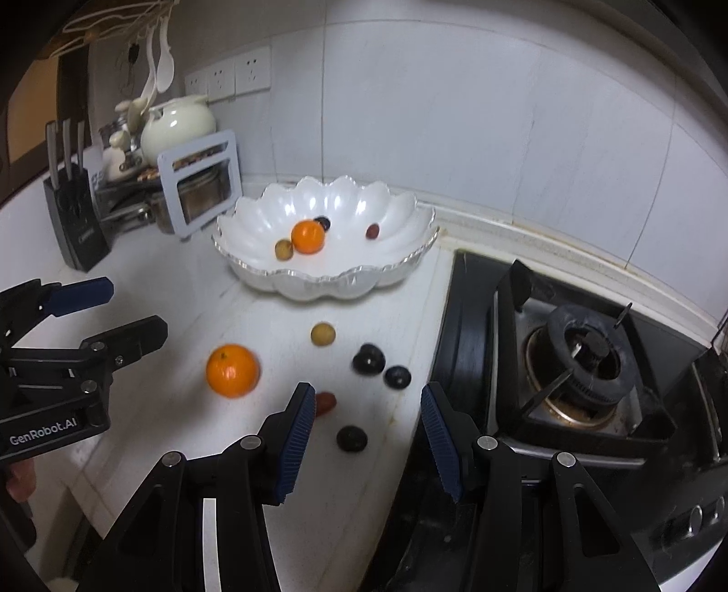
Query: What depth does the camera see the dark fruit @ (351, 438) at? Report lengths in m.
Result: 0.189
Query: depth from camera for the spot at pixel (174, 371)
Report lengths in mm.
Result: 228
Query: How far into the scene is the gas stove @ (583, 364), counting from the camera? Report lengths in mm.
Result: 207
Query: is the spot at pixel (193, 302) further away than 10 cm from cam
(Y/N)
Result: Y
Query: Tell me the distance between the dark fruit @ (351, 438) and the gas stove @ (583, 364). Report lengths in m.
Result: 0.221
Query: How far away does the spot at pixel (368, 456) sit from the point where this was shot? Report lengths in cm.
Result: 19.0
